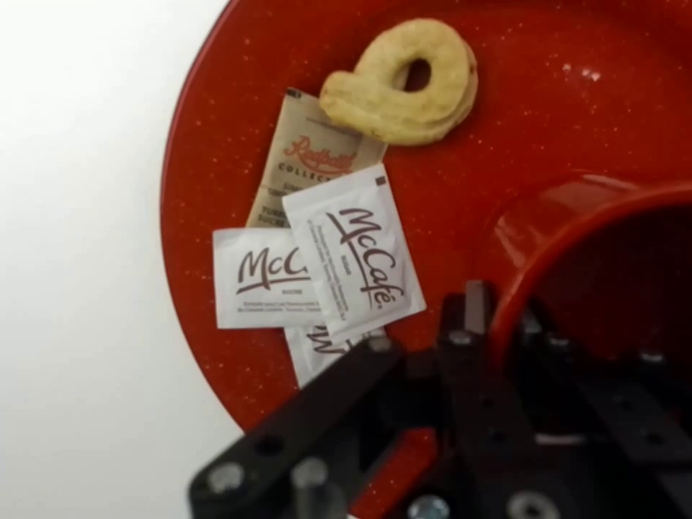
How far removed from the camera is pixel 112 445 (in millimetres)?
274

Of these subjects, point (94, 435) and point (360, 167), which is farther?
point (94, 435)

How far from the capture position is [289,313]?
22.1 centimetres

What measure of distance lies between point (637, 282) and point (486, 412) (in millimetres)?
135

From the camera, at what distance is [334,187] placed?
0.205 metres

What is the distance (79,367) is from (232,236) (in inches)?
4.52

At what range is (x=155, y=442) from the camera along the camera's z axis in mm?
268

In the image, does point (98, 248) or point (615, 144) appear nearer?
point (615, 144)

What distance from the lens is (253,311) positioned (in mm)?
222

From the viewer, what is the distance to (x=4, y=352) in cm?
27.2

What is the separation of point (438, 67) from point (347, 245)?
7.5cm

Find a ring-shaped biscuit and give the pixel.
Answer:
(400, 86)

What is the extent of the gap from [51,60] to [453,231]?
177 mm

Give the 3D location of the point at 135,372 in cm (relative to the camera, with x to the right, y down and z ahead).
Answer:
(-9.9, 5.4, 25.9)

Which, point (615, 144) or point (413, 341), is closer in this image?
point (615, 144)

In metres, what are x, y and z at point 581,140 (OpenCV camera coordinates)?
(0.087, -0.044, 0.190)

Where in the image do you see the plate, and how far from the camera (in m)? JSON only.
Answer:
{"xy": [573, 86], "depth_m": 0.185}

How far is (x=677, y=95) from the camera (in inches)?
6.99

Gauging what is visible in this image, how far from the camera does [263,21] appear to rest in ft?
0.612
